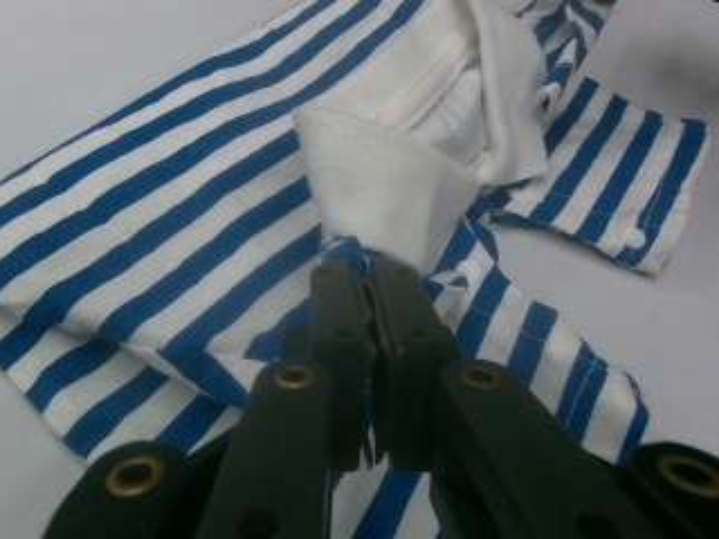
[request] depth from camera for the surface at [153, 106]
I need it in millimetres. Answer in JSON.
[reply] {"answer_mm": 201}
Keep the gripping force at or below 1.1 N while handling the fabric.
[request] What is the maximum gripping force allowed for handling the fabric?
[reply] The maximum gripping force allowed is 1.1 N.
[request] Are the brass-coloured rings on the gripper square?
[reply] No, they are round.
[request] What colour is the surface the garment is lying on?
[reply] The surface is a pale grey or off-white.
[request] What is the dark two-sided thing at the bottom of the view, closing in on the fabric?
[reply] It is the robot's gripper.
